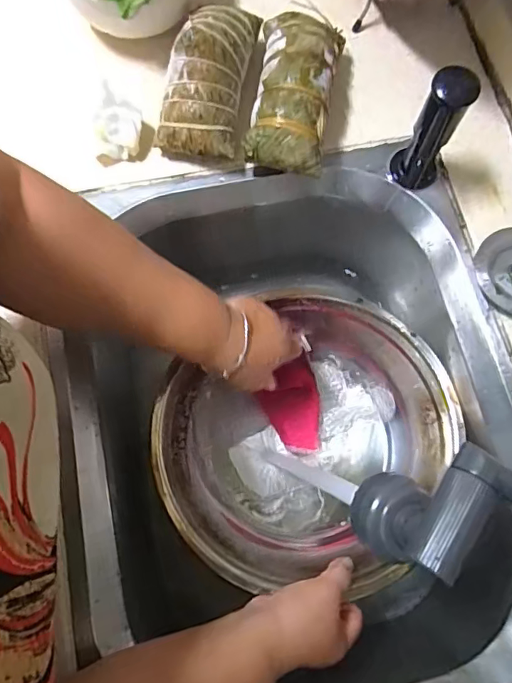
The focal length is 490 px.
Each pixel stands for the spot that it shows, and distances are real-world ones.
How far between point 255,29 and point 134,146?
0.591 feet

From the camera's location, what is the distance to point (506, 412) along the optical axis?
43.6cm

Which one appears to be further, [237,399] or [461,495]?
[237,399]

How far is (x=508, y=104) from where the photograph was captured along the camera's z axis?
0.52 metres

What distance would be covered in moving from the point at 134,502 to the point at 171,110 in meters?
0.44

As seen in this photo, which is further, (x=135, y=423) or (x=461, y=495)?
(x=135, y=423)

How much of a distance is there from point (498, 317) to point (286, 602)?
0.31 metres

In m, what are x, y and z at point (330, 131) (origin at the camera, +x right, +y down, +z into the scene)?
(0.077, -0.217, 0.507)

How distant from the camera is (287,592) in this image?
1.309 feet

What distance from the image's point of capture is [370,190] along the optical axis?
0.51 metres

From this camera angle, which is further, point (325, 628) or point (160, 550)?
point (160, 550)

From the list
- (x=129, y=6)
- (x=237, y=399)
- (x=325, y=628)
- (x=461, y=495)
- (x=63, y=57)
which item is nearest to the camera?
(x=461, y=495)

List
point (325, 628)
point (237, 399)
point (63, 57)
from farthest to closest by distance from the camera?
point (63, 57) > point (237, 399) > point (325, 628)

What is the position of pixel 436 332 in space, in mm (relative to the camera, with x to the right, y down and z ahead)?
(191, -9, 517)

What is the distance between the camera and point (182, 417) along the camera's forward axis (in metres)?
0.53

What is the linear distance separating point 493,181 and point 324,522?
0.40m

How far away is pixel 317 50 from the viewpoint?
1.509ft

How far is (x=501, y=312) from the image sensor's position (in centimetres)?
44.6

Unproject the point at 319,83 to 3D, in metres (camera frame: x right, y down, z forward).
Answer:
(0.059, -0.238, 0.453)

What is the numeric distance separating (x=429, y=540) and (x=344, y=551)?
0.783 ft

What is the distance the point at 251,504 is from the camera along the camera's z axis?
53.2 centimetres

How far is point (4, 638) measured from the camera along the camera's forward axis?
0.672 ft

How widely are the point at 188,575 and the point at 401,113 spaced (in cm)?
56.0
